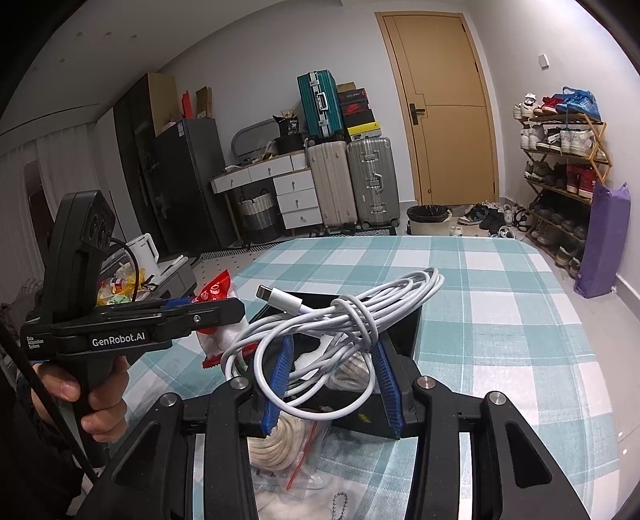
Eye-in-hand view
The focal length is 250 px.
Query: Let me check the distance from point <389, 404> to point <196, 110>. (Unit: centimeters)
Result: Looks like 310.1cm.
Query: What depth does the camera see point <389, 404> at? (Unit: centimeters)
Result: 7.7cm.
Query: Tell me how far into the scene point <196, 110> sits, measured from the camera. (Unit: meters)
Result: Roughly 1.963m from the viewpoint.
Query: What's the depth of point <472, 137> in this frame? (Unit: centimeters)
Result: Estimated at 182.2cm.
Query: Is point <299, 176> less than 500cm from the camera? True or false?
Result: True
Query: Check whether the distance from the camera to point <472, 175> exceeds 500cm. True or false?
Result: False
